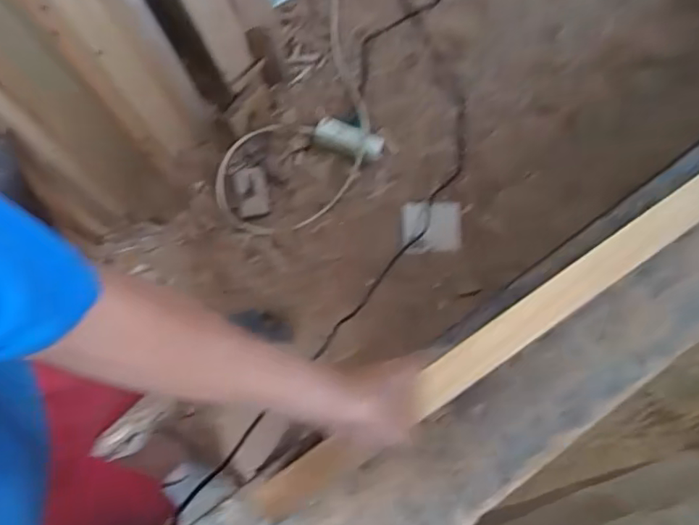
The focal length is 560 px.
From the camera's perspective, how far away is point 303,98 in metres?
1.42

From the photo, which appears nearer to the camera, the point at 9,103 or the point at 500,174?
the point at 9,103

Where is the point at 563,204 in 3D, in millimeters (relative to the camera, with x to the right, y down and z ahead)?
(515, -139, 1348)

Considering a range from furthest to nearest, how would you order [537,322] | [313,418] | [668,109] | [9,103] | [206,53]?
[668,109] > [206,53] > [9,103] > [537,322] > [313,418]

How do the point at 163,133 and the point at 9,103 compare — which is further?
the point at 163,133

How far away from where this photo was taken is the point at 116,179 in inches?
47.28

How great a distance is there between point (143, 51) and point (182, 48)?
146 millimetres

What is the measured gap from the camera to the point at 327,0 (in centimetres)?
158.5

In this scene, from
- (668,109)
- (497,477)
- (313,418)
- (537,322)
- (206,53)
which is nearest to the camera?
(313,418)

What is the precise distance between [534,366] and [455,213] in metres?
0.72

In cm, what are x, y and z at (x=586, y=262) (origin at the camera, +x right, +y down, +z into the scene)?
(23.5, 0.0, 55.6)

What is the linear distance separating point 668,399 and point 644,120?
0.72m

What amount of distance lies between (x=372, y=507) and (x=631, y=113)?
1.21m

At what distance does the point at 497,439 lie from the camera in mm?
638

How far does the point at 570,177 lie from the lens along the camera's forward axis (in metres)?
1.37

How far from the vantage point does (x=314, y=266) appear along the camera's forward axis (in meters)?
1.32

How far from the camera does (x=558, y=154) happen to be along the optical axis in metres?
1.39

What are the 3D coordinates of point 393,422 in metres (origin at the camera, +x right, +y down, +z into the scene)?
(0.038, 0.137, 0.480)

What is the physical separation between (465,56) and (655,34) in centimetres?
50.2

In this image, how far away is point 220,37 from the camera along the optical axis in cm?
129.1

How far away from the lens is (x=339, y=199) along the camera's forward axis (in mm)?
1347

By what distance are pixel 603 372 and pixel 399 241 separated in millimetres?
719

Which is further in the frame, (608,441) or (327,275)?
(327,275)
